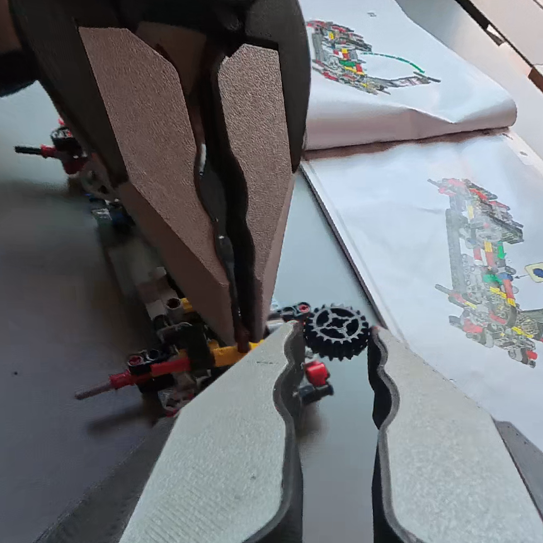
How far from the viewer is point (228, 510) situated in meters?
0.069

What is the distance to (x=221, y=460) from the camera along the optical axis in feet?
0.265

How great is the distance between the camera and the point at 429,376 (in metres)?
0.102

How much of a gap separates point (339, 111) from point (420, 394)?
0.927 feet

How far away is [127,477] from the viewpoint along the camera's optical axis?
0.079m

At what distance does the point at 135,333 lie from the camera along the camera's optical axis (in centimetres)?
24.3

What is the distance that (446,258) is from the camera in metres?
0.282

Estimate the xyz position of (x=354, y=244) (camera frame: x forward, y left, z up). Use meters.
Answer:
(0.288, -0.053, 0.014)

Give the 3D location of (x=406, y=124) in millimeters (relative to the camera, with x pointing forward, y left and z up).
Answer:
(359, -104, 105)

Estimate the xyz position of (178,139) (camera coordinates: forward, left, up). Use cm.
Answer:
(16.2, 2.8, 3.9)

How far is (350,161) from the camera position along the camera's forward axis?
346 mm

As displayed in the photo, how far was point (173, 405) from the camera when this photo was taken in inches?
7.64

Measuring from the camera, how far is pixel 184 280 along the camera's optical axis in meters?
0.164
